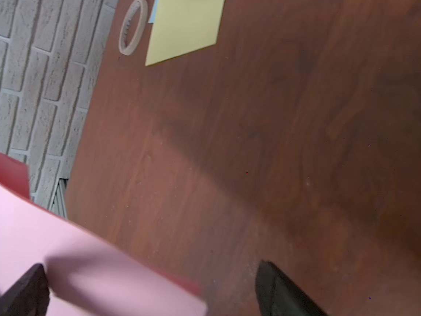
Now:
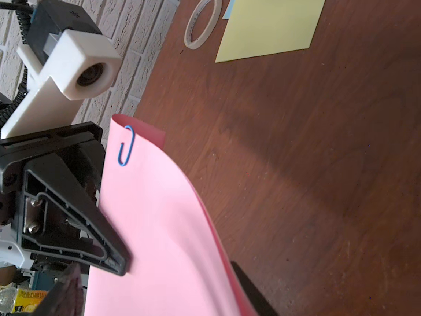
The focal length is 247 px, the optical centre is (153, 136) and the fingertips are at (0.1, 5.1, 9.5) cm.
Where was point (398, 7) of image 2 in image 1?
out of view
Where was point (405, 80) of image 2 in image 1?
[285, 65]
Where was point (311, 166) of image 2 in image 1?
[224, 156]
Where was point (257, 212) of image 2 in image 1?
[186, 208]
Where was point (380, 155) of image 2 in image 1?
[273, 137]
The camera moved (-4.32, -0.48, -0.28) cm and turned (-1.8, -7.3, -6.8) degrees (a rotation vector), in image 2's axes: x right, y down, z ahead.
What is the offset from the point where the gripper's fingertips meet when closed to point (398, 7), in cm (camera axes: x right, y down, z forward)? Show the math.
In image 1: out of view, so can't triangulate
Depth: about 16.7 cm
Right of the camera: about 16.6 cm
Down from the camera: about -8.2 cm
From the fingertips = (right, down, depth) - fingertips = (16.6, -8.2, 16.7) - (0.1, 5.1, 9.5) = (16.5, -13.3, 7.2) cm
Would the fingertips close on that exact spot? no
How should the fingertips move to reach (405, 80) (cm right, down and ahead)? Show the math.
In image 1: (285, 65)
Lens distortion: small
Corrected for the turn = (285, 65) rotated by (1.8, 7.3, 6.8) degrees = (339, 70)
Disparity in x = 339 - 405 = -66 px
Pixels from centre = 339 - 153 = 186 px
Depth = (focal length * move right - pixels from centre * move ahead) / disparity = (247 * (-4.32) - 186 * (-0.28)) / (-66) = (-1067.04 - (-52.08)) / (-66) = -1014.96 / (-66) = 15.4 cm
Right of the camera: about 15.7 cm
Down from the camera: about -3.3 cm
From the fingertips = (right, down, depth) - fingertips = (15.7, -3.3, 15.4) - (0.1, 5.1, 9.5) = (15.6, -8.4, 5.9) cm
Would the fingertips close on that exact spot? no
